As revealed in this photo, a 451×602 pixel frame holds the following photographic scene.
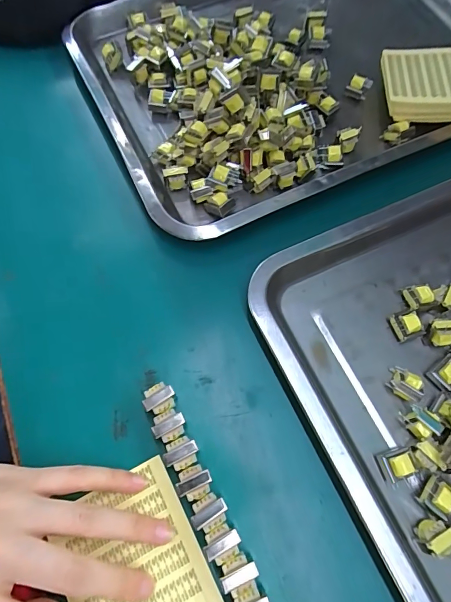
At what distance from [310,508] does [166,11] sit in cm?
45.4

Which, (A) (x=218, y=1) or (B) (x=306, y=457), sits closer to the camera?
(B) (x=306, y=457)

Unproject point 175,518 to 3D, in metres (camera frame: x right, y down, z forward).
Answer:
(-0.030, 0.130, 0.230)

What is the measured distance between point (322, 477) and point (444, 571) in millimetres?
86

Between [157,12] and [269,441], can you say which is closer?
[269,441]

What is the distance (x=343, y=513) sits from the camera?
0.230 meters

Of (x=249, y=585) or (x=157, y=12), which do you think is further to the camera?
(x=157, y=12)

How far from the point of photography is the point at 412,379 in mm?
245

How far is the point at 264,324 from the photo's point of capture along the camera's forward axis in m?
0.265

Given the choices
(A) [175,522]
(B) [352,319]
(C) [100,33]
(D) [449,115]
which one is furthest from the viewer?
(C) [100,33]

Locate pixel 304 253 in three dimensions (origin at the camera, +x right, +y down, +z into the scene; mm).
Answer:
(59, -35, 283)

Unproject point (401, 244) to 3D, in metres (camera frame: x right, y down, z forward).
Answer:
(0.138, -0.044, 0.300)

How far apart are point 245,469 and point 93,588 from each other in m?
0.099

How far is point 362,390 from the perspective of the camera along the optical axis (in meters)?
0.260

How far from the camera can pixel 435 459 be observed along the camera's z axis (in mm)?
229

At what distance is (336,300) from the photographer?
0.282m

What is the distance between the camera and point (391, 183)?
0.307 m

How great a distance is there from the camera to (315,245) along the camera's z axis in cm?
28.4

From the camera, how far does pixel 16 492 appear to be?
205 mm

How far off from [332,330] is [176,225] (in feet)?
0.448

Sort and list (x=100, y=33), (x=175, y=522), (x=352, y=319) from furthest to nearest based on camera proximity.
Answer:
(x=100, y=33) > (x=352, y=319) > (x=175, y=522)

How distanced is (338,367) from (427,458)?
0.242ft

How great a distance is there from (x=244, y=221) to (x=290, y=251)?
0.042m
